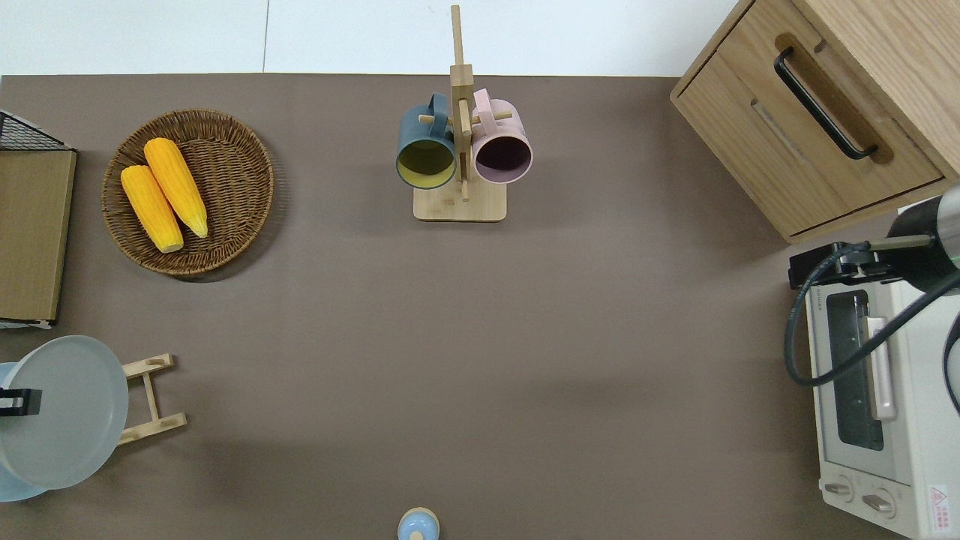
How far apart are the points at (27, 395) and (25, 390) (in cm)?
0.6
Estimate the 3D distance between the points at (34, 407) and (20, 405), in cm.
8.6
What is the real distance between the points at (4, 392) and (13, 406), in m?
0.049
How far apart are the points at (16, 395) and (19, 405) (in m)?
0.017
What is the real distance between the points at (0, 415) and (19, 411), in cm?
4.7
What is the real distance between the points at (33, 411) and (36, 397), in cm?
1.6
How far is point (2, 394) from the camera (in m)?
0.554
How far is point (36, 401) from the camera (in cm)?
60.4
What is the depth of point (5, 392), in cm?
55.7
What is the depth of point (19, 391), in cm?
53.1
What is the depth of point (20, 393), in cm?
53.1
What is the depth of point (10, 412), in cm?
53.2
